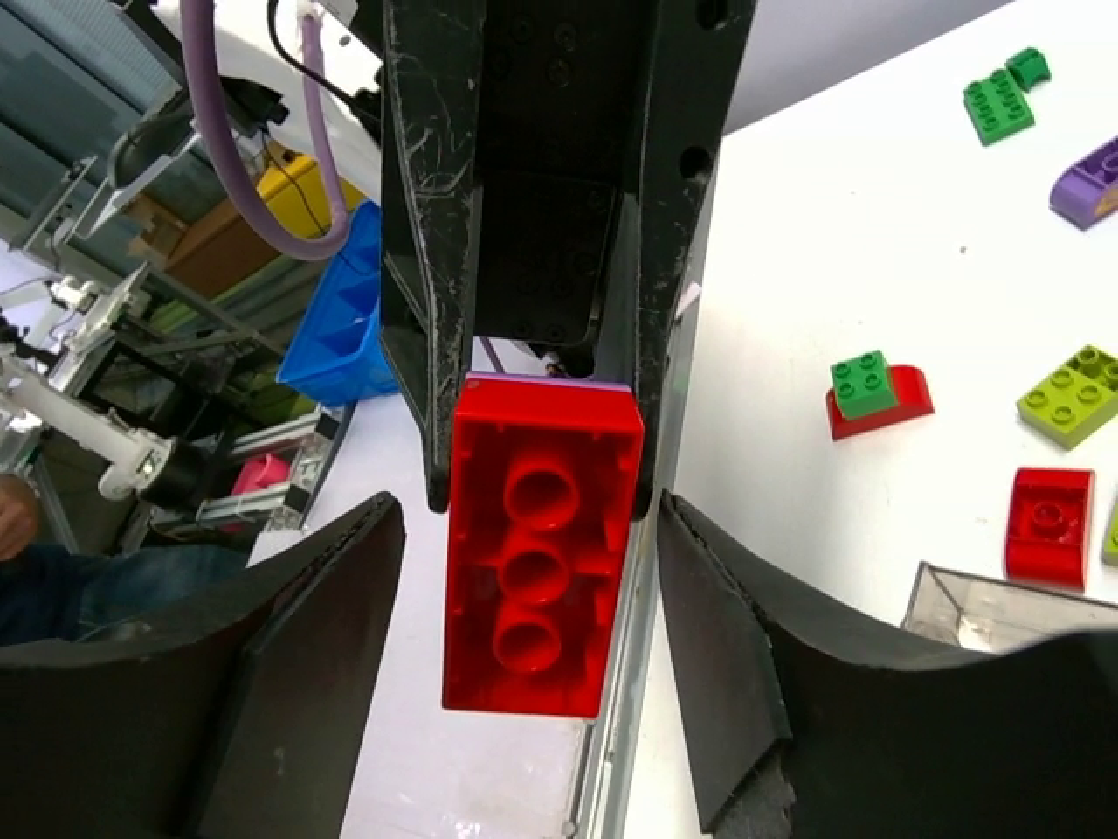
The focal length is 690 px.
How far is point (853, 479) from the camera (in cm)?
43.3
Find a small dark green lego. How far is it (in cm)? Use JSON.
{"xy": [996, 104], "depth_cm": 49.7}
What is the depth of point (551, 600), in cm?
12.0
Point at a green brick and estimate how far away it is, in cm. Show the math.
Pixel: (863, 383)
Edge pixels: (853, 359), (871, 412)
Size in pixels = sqrt((871 - 853)**2 + (412 - 359)**2) = 56 px
Physical size ~ 3.5 cm
Depth = focal length * physical size / size in pixels = 690 * 3.5 / 56 = 43.1 cm
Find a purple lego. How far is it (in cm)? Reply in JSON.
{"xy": [1085, 193], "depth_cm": 40.6}
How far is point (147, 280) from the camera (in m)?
3.190
